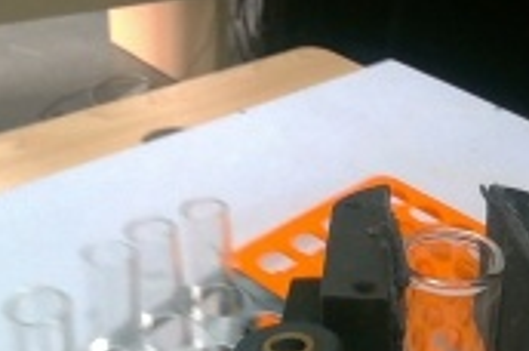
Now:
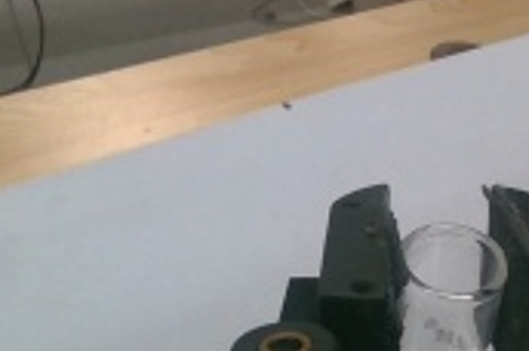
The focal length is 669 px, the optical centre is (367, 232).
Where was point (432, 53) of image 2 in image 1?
[142, 139]
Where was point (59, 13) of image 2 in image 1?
out of view
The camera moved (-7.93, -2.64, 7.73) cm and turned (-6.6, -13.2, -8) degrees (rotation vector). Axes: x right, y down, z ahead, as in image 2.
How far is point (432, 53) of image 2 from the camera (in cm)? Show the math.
Same point in image 1: (142, 139)
Lens distortion: small
With the camera's turn undone = (142, 139) rotated by (6.6, 13.2, 8) degrees = (320, 46)
Disparity in x = 320 - 432 = -112 px
Pixels from centre = 320 - 367 = -47 px
Depth = (focal length * move right - pixels from centre * move ahead) / disparity = (669 * (-7.93) - (-47) * 7.73) / (-112) = (-5305.17 - (-363.31)) / (-112) = -4941.86 / (-112) = 44.1 cm
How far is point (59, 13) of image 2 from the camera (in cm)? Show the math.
Same point in image 1: out of view, so can't triangulate
Depth ≈ 173.9 cm
